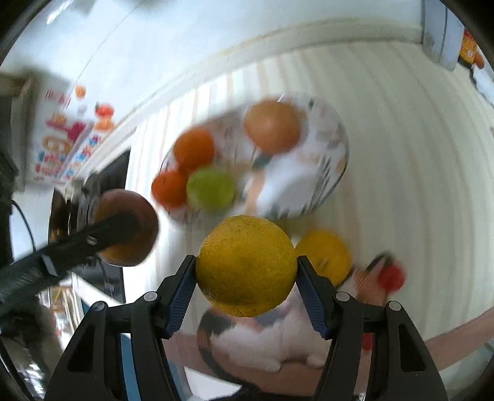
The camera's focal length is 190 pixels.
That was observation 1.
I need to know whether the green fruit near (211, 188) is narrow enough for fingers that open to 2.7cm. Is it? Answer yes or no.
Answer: no
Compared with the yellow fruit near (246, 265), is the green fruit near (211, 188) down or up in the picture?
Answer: up
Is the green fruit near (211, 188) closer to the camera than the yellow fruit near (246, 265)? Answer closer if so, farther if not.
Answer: farther
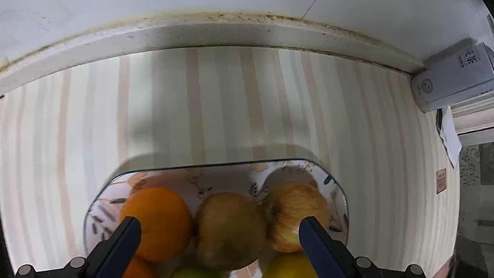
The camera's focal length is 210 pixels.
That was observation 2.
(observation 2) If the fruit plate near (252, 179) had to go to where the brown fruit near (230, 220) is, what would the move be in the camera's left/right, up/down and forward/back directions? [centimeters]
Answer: left: 2.5, down: 2.3, back: 5.8
